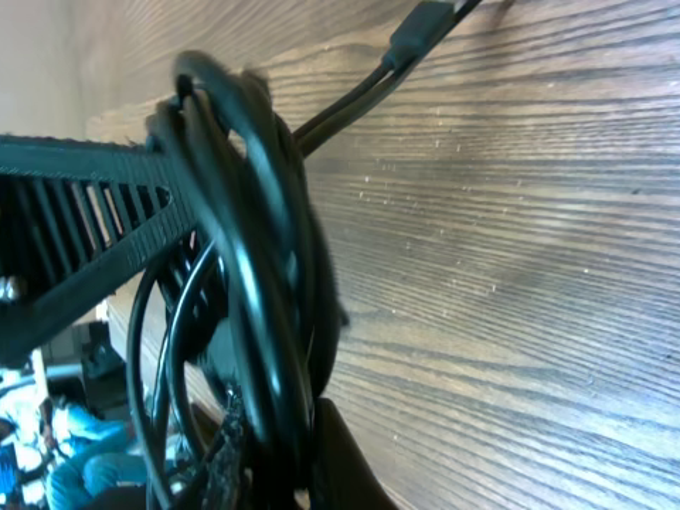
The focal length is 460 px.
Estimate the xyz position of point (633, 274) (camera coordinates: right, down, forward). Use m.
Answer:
(0.110, 0.007, 0.182)

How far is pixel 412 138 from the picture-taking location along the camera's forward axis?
0.248 m

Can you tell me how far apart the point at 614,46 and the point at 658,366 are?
12.0 centimetres

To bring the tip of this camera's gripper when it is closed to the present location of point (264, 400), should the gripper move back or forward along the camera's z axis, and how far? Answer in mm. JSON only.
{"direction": "back", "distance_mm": 19}

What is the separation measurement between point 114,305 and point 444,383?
70.2 cm

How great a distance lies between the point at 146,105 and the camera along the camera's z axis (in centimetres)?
53.1

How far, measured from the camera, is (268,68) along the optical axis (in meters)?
0.335

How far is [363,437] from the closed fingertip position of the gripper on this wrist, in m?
0.242

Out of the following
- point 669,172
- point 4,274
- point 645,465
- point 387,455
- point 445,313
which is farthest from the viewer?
point 387,455

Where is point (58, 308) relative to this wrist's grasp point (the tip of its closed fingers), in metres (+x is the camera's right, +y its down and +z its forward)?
(-0.067, -0.020, 0.023)

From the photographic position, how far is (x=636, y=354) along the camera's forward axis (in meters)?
0.186

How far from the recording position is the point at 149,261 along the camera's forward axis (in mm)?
126

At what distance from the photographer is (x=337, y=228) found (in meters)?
0.304

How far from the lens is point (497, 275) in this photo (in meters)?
0.224

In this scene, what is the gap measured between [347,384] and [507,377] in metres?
0.124

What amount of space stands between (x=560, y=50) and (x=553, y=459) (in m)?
0.178

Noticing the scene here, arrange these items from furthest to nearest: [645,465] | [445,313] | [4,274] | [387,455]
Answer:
[387,455], [445,313], [645,465], [4,274]

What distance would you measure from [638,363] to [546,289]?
43 millimetres

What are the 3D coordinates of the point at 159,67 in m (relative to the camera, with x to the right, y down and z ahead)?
(-0.199, -0.207, 0.488)

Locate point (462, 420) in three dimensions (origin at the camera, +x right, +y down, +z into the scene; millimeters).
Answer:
(65, 89, 253)

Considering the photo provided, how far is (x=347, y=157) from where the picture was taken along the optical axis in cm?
28.7

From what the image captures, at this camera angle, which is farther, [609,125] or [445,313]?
[445,313]

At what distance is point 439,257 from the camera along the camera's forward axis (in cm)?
24.8

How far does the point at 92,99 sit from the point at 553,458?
0.789 metres

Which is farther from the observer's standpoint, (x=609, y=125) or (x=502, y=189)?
(x=502, y=189)

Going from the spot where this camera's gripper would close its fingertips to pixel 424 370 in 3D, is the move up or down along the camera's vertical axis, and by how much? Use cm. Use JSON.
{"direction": "down", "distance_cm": 3.1}

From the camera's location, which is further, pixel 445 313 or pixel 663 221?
pixel 445 313
